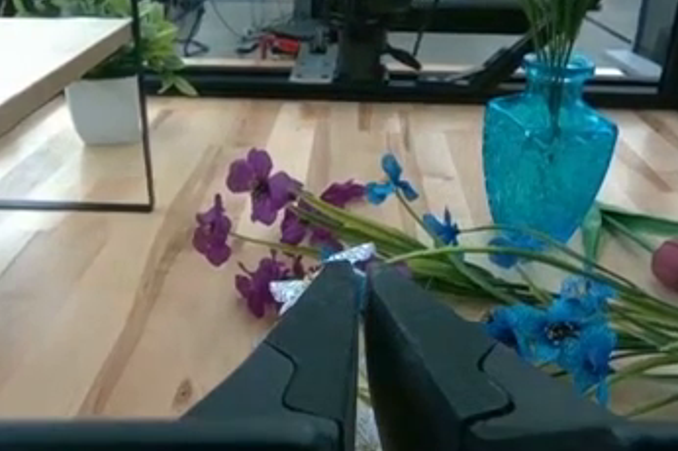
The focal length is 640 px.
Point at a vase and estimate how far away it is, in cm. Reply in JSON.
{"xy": [547, 140], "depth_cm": 41.7}
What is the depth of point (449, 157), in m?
0.64
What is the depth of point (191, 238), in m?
0.50
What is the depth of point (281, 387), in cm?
6.4
